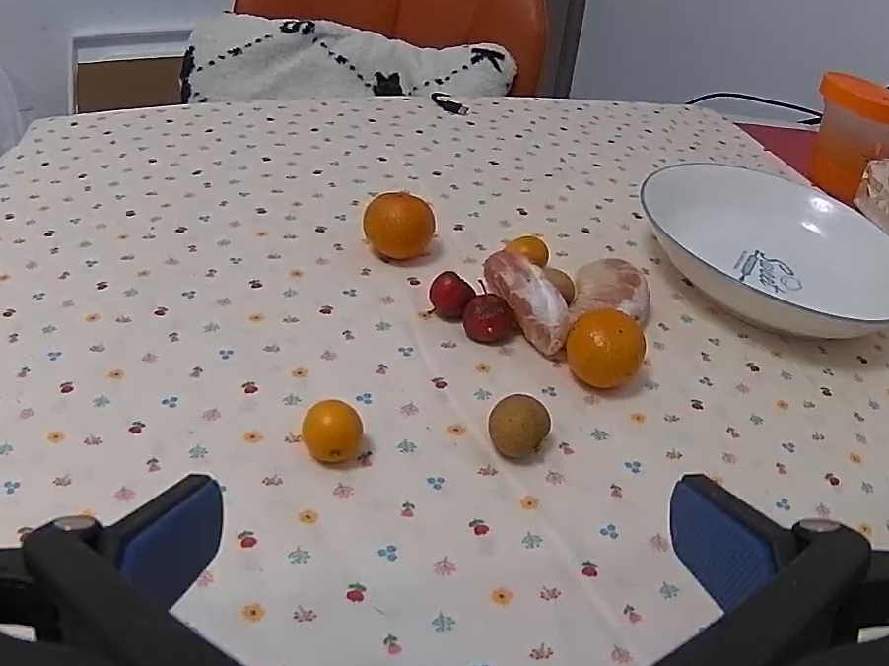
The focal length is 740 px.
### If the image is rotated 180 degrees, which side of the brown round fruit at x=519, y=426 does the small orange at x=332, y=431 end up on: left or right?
right

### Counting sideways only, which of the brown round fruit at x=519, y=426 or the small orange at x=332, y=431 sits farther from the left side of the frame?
the brown round fruit

